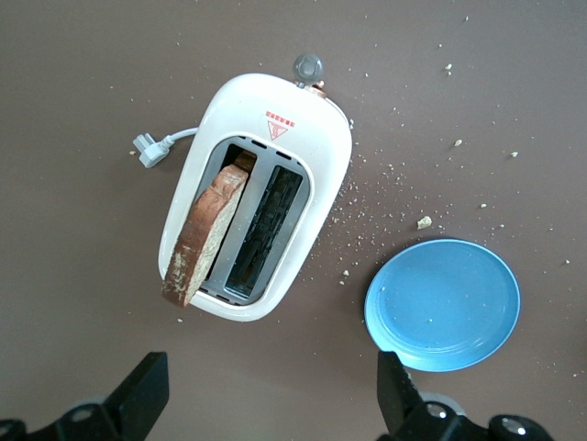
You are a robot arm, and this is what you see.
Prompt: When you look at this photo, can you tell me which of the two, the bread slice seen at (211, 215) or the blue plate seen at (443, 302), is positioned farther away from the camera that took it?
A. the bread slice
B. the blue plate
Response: B.

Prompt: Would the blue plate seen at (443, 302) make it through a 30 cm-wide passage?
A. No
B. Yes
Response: B.

